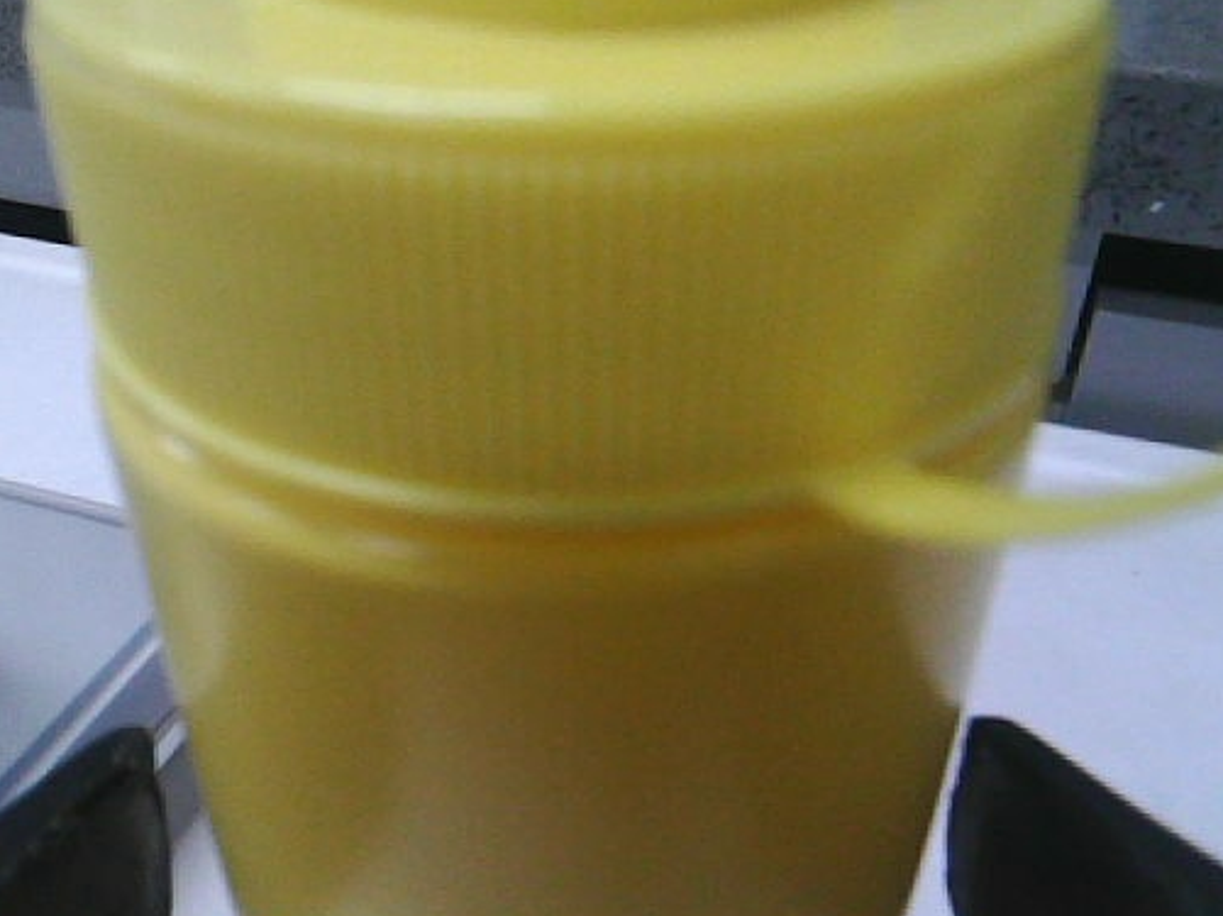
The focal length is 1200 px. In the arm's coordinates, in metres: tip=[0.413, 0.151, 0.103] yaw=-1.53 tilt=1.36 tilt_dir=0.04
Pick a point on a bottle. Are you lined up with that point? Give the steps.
Bottle: at (565, 541)
Spot straight below the gripper: (588, 814)
Gap right in the image ≈ -0.001 m
Gap up in the image ≈ -0.023 m, ignoring height (the point only appears above the landing spot because of the viewpoint)
Image right, in the arm's axes = (cos(yaw), sin(yaw)) = (cos(-1.53), sin(-1.53)) = (0.041, -0.999)
Image up, in the arm's axes = (-sin(yaw), cos(yaw)) = (0.999, 0.041)
Move = gap right × image right + gap up × image up = -0.001 × (0.041, -0.999) + (-0.023) × (0.999, 0.041) = (-0.023, 0.000) m
New position = tip + move = (0.413, 0.151) + (-0.023, 0.000) = (0.390, 0.151) m
Distance to move = √((-0.023)² + 0.000²) = 0.023 m
Lined up (within 0.02 m)? 0.023 ≥ 0.02, so no
